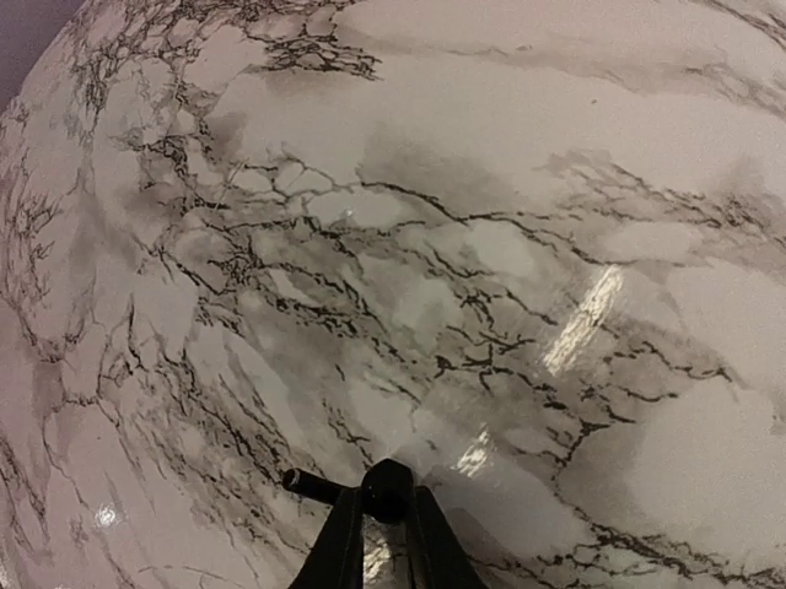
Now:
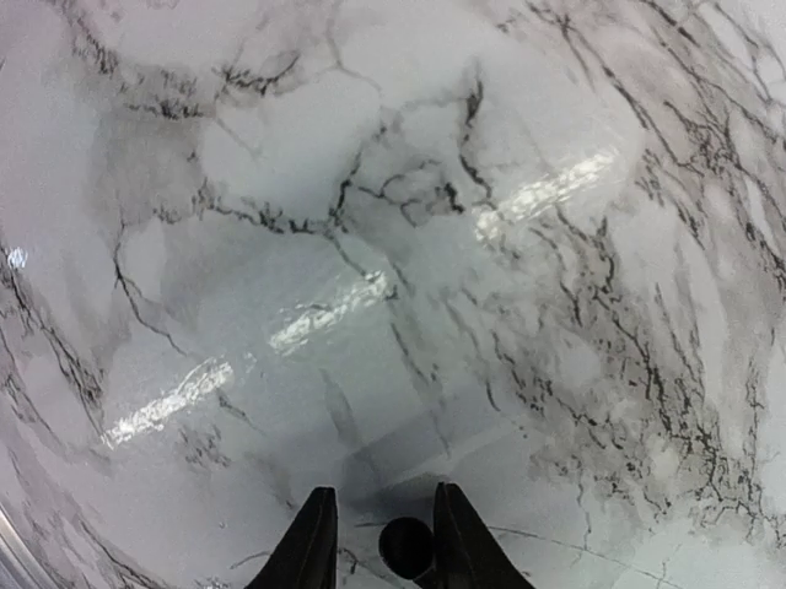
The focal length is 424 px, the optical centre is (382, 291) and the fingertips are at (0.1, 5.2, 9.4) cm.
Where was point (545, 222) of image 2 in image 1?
[161, 364]
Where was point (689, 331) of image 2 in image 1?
[251, 397]
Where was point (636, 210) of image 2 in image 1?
[198, 336]
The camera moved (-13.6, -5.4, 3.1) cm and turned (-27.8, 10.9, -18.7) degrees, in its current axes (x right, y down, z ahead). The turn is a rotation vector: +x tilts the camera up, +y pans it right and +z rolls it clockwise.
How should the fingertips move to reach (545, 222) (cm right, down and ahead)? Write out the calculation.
In image 1: (161, 364)
Lens distortion: too large to triangulate
Depth by eye ~ 8.3 cm
Right of the camera ~ 3.4 cm
Down from the camera ~ -1.5 cm
From the fingertips = (right, down, depth) - fingertips = (3.4, -1.5, 8.3) - (0.1, 5.2, 9.4) = (3.3, -6.7, -1.1) cm
Between the fingers? no
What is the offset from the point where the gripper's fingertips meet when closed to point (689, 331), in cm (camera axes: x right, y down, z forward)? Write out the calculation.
In image 1: (251, 397)
Lens distortion: too large to triangulate
Depth by eye ~ 8.2 cm
Right of the camera ~ 7.3 cm
Down from the camera ~ 1.0 cm
From the fingertips = (right, down, depth) - fingertips = (7.3, 1.0, 8.2) - (0.1, 5.2, 9.4) = (7.2, -4.2, -1.2) cm
Between the fingers? no
